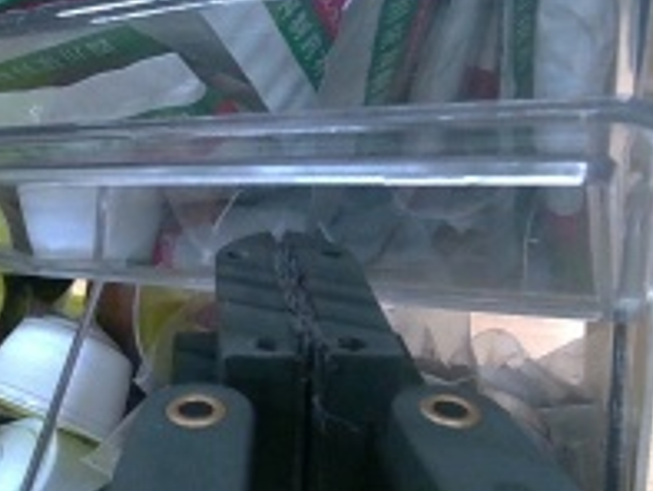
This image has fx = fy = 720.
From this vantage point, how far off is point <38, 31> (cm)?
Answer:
About 9.7 cm from the camera.
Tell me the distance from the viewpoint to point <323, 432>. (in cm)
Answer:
It's 8.0 cm away.
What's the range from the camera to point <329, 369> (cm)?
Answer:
Estimated at 8.0 cm.
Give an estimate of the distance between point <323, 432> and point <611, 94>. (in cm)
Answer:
They're about 4.7 cm apart.
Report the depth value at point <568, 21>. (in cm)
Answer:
Close to 10.3 cm.
